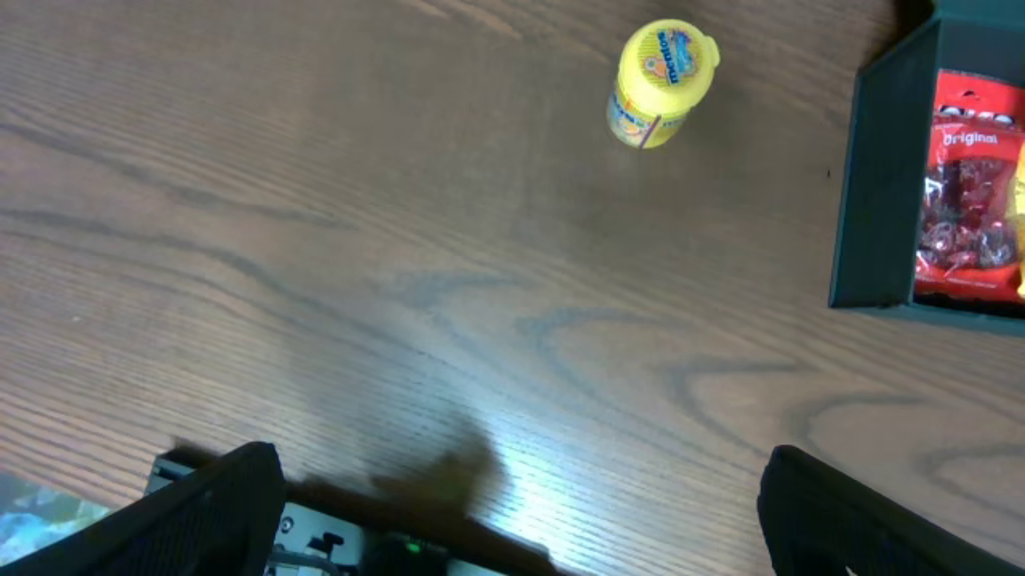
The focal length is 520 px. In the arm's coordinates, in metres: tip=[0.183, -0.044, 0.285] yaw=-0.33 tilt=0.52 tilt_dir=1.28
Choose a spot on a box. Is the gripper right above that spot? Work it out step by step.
Box: pixel (969, 40)
Going straight down, the gripper lands at: (522, 358)
Gap right in the picture ≈ 0.287 m
Gap up in the picture ≈ 0.210 m
Picture right, in the arm's axes = (cos(yaw), sin(yaw)) = (cos(-0.33), sin(-0.33)) = (0.946, -0.324)
Picture up, in the arm's axes = (-sin(yaw), cos(yaw)) = (0.324, 0.946)
Move = gap right × picture right + gap up × picture up = 0.287 × (0.946, -0.324) + 0.210 × (0.324, 0.946) = (0.340, 0.106) m
New position = tip + move = (0.183, -0.044) + (0.340, 0.106) = (0.523, 0.062) m
Distance to move = √(0.340² + 0.106²) = 0.356 m
Lined up (within 0.02 m)? 0.356 ≥ 0.02, so no
